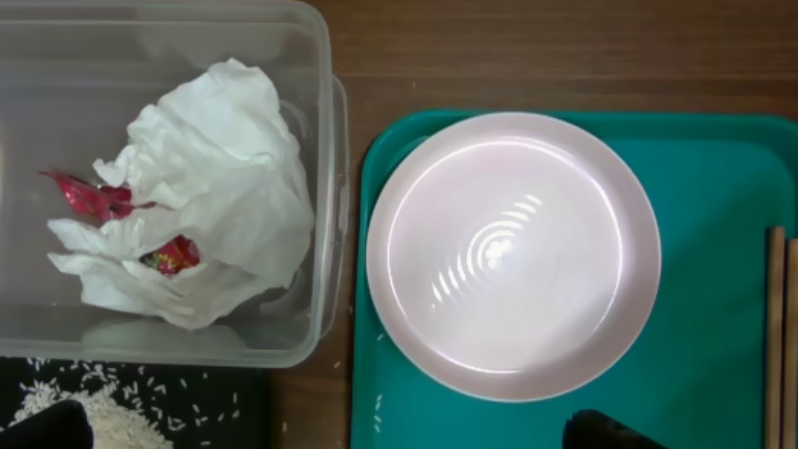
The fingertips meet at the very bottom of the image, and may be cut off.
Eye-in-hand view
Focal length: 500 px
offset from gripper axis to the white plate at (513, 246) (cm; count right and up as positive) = [12, -7]
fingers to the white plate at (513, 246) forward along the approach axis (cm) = 23
